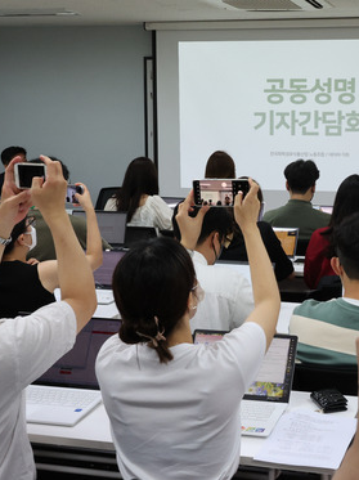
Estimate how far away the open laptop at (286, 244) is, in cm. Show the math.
Edge pixels: (292, 228), (292, 259)
Real size ≈ 20.6 cm
Size in pixels = 259 − 228 = 31 px
Focal length ≈ 770 px
Depth = focal length × real size ÷ size in pixels = 770 × 20.6 ÷ 31 = 511.7 cm
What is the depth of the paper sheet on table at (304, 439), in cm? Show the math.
Edge pixels: (253, 458), (355, 419)
Real size ≈ 31.3 cm
Size in pixels = √((355 − 253)² + (458 − 419)²) = 109 px
Depth = focal length × real size ÷ size in pixels = 770 × 31.3 ÷ 109 = 221.1 cm
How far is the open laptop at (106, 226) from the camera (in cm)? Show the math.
Edge pixels: (72, 213), (126, 217)
Real size ≈ 36.6 cm
Size in pixels = √((126 − 72)² + (217 − 213)²) = 54 px
Depth = focal length × real size ÷ size in pixels = 770 × 36.6 ÷ 54 = 521.9 cm
